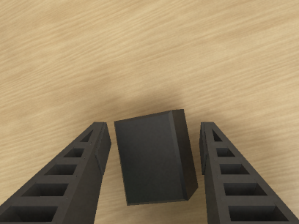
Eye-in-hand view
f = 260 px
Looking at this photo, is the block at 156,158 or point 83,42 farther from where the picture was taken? point 83,42
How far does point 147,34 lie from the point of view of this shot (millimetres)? roughly 136mm
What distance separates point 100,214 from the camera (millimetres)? roughly 152mm
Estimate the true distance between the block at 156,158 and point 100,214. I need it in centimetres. roughly 6.0cm
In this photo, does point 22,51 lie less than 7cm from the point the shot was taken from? no
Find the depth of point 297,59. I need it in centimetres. roughly 10.7cm
